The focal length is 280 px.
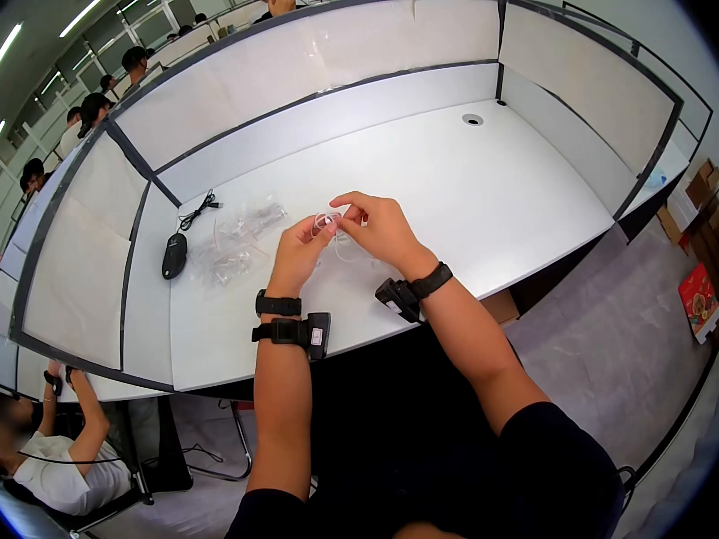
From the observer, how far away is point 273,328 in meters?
0.36

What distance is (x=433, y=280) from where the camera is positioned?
358 millimetres

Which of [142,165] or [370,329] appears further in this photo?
[142,165]

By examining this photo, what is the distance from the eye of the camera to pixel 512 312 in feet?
3.53

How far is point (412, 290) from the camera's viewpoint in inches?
14.70

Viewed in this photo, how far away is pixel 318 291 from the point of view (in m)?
0.45

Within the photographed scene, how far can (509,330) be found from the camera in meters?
1.08

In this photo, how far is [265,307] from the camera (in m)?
0.37

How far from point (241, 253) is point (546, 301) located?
4.320ft

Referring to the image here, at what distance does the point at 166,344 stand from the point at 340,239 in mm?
412

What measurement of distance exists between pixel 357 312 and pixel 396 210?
16.9 cm

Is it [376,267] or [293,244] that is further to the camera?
[376,267]

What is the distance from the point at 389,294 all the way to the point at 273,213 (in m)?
0.30

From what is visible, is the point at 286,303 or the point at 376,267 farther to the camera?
the point at 376,267

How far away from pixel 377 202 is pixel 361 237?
0.05 m

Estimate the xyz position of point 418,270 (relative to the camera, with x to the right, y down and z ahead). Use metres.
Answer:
(0.081, 0.001, 0.374)

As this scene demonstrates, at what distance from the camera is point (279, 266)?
0.38 metres

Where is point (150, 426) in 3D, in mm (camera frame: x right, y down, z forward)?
(-666, 525, 591)

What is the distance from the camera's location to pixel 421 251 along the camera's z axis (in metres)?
0.38

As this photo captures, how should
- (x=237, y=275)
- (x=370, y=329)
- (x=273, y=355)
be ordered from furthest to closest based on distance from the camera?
(x=237, y=275) > (x=370, y=329) > (x=273, y=355)

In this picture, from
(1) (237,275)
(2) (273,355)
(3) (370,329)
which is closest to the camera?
(2) (273,355)

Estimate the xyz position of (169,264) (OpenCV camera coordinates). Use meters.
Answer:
(-0.409, -0.007, 0.497)

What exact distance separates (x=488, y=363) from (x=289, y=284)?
299 millimetres
